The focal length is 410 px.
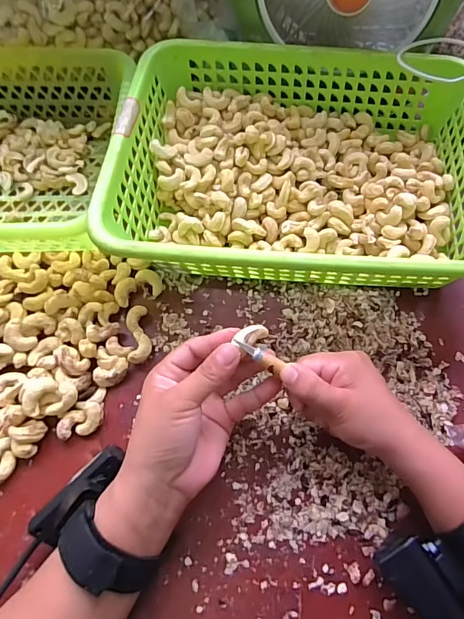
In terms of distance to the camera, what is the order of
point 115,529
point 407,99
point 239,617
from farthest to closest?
point 407,99 > point 239,617 > point 115,529

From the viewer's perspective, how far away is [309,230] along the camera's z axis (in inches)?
15.57

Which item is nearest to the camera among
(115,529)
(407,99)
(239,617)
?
(115,529)

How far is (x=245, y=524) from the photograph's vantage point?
32.6 centimetres

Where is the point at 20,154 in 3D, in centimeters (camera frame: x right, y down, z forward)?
(-23.1, -17.7, 48.7)

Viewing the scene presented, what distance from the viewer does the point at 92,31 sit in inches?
18.17

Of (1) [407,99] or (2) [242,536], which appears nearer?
(2) [242,536]

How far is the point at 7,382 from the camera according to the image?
1.251 ft

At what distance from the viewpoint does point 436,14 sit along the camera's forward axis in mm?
390

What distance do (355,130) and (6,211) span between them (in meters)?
0.391

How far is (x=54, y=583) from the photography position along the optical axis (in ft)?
0.898

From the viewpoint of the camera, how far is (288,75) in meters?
0.430

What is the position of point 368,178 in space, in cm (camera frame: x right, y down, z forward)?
(15.4, -14.7, 43.1)

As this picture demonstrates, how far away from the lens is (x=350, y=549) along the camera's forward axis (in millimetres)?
311

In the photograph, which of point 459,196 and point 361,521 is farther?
point 459,196

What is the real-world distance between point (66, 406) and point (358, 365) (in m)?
0.238

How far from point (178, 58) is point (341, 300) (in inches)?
12.10

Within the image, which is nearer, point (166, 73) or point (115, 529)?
point (115, 529)

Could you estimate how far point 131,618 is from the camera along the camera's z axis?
31.2 cm

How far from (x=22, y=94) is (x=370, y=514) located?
555 mm

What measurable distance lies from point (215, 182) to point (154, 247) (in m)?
0.126

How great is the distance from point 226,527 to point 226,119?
388 mm

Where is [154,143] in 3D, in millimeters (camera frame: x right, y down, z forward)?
(-73, -167, 412)
